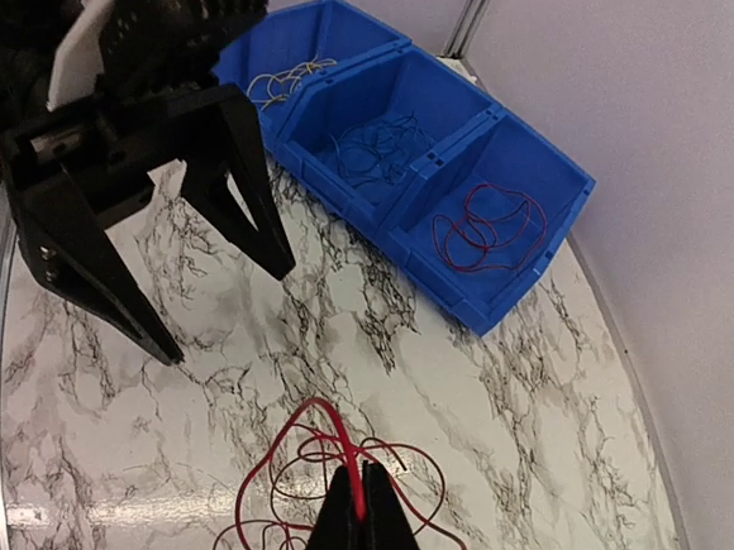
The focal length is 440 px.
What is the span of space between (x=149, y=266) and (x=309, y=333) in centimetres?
17.6

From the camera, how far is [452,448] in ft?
1.294

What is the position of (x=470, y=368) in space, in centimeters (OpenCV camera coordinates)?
(10.8, 9.8, 44.3)

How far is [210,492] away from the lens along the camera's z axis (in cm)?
32.0

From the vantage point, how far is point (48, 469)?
0.930ft

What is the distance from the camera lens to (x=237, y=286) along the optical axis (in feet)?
1.381

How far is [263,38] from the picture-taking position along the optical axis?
1.664 ft

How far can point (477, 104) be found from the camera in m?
0.520

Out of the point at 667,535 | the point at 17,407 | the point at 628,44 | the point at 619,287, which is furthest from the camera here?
the point at 619,287

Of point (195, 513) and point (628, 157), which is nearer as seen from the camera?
point (195, 513)

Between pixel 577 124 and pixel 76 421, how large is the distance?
0.710 meters

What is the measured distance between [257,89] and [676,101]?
0.553m

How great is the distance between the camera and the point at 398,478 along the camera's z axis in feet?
1.206

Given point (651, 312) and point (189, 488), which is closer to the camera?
point (189, 488)

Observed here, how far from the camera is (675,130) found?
0.413 m

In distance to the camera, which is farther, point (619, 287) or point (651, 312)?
point (619, 287)

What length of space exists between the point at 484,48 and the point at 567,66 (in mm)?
226

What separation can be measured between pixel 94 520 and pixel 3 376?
162 mm

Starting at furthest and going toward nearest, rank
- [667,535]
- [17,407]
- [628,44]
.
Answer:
[628,44] → [667,535] → [17,407]

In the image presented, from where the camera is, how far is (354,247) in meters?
0.482

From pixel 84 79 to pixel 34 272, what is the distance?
0.081 m

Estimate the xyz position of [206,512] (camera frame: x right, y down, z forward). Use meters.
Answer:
(-0.132, 0.199, 0.311)

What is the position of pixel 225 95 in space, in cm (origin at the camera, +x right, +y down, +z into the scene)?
(-6.1, -7.8, 17.1)
